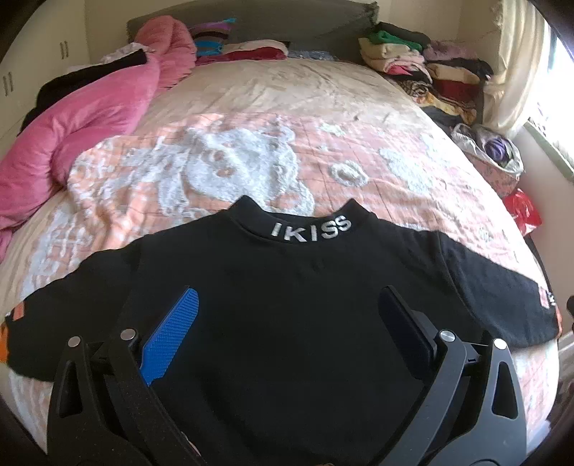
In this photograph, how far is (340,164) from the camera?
346 mm

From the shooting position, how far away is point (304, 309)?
0.605 ft

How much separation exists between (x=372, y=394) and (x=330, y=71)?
4.051ft

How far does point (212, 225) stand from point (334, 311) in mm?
148

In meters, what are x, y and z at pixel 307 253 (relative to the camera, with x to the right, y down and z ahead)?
(0.021, 0.025, 0.221)

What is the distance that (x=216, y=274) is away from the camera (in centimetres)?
19.7

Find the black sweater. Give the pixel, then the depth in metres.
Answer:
(287, 287), 0.196 metres

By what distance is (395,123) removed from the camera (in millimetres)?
523

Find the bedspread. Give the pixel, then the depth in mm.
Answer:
[251,151], 354 mm

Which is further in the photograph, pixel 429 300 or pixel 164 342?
pixel 429 300

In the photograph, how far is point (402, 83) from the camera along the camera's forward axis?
3.404ft

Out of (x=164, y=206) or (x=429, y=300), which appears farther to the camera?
(x=164, y=206)

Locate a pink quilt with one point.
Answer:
(79, 129)

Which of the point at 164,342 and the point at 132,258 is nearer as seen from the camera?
the point at 164,342

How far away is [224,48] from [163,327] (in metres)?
1.738

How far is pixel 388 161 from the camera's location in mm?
369

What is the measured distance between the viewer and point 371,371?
14.9 centimetres

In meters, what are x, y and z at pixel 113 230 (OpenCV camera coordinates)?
(-0.218, 0.003, 0.217)

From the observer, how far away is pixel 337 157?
1.182 ft

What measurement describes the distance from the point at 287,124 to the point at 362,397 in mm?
471
